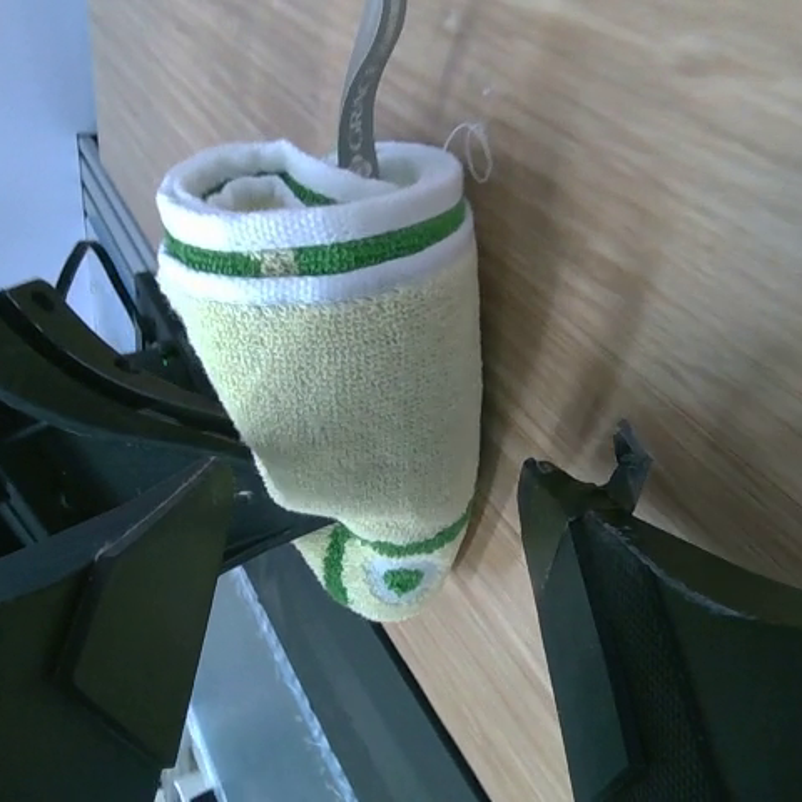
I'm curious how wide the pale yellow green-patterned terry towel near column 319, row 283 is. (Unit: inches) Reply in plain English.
Width-wise, the pale yellow green-patterned terry towel near column 319, row 283 comes in at 2.4 in.
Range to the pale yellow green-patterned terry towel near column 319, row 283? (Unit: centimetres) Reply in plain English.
In camera coordinates, the pale yellow green-patterned terry towel near column 319, row 283 has a depth of 12.5 cm.
